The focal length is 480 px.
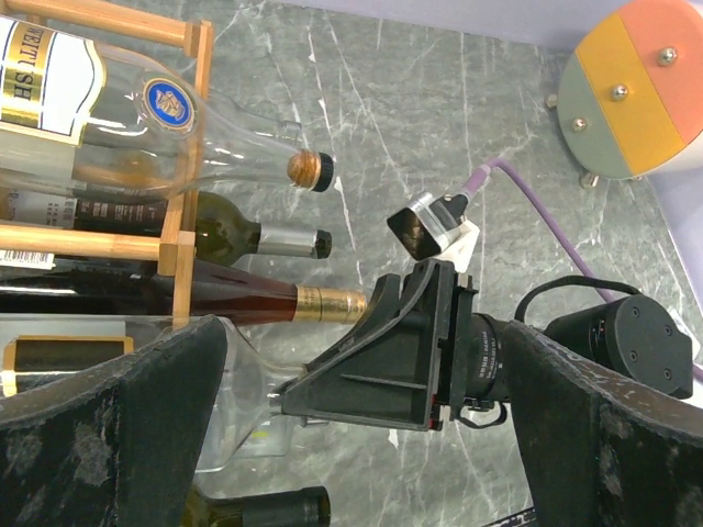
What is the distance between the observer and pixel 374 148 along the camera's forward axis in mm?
628

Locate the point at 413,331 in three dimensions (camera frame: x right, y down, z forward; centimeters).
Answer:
(3.7, 4.0, 27.7)

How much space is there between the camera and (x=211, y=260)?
422 millimetres

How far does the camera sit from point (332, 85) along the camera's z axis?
2.108 ft

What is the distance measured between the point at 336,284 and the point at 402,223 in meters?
0.221

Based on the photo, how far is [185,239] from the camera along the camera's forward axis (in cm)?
26.4

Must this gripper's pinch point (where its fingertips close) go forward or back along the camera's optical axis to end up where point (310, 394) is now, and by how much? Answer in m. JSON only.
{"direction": "forward", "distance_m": 0.112}

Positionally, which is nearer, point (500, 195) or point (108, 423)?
point (108, 423)

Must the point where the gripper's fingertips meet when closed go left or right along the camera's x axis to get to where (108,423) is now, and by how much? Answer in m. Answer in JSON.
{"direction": "left", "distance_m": 0.045}

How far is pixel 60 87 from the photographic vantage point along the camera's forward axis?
236 mm

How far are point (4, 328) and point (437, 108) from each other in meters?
0.610

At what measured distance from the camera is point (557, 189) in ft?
2.387

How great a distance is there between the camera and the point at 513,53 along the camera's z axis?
2.641 ft

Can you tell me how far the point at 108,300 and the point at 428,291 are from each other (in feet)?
0.667

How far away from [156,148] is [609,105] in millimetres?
648

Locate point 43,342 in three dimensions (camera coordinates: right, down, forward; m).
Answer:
(-0.137, 0.035, 0.218)

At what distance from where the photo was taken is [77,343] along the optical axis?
222 millimetres

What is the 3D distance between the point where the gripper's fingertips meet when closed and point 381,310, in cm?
17.2

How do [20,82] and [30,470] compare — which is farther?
[20,82]

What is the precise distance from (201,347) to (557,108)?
30.56 inches

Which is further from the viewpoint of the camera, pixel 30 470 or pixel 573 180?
pixel 573 180

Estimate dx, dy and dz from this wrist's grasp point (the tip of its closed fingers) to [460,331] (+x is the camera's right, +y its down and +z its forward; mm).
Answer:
(62, 22, 129)

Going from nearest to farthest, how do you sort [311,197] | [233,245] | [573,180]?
[233,245] < [311,197] < [573,180]

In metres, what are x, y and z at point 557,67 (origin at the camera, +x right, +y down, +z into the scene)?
(0.375, -0.356, 0.837)

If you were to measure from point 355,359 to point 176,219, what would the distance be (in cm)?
13.4

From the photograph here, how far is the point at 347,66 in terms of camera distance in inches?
26.10

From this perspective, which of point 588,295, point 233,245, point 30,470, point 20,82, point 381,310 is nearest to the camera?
point 30,470
